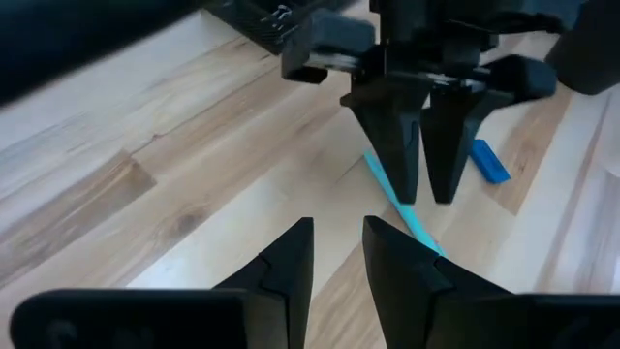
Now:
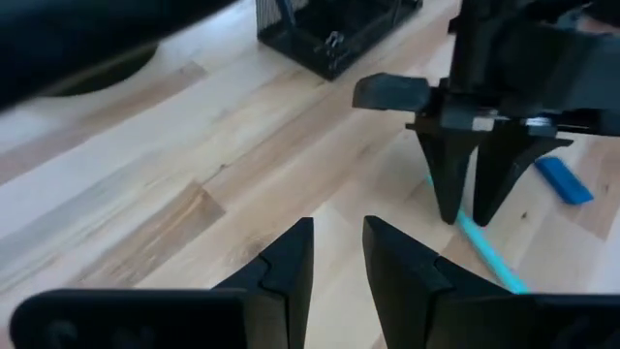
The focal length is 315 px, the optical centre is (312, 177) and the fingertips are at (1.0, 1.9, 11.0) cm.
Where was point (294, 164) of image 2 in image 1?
[233, 137]
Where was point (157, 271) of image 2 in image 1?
[75, 244]
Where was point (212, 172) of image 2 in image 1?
[144, 141]
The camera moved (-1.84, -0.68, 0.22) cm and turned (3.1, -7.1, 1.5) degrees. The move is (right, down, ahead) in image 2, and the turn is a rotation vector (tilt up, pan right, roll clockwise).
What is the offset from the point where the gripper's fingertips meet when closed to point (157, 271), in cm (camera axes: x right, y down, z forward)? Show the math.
Same point in image 1: (75, 244)
Lens distortion: small
Corrected for the turn = (75, 244) rotated by (-3.1, 7.1, -1.5) degrees = (131, 261)
Shift in x = 131 - 157 = -26 px
Pixels from centre = 131 - 312 = -181 px
Depth = (focal length * move right - pixels from centre * move ahead) / shift = (315 * (-1.84) - (-181) * 0.22) / (-26) = (-579.6 - (-39.82)) / (-26) = -539.78 / (-26) = 20.8 cm
Right of the camera = (x - centre x) * depth / focal length = (157 - 312) * 20.8 / 315 = -10.2 cm
Down from the camera = (y - centre y) * depth / focal length = (271 - 177) * 20.8 / 315 = 6.2 cm
From the fingertips = (right, down, depth) - fingertips = (-10.2, 6.2, 20.8) - (1.0, 1.9, 11.0) = (-11.2, 4.3, 9.8) cm
Between the fingers? no
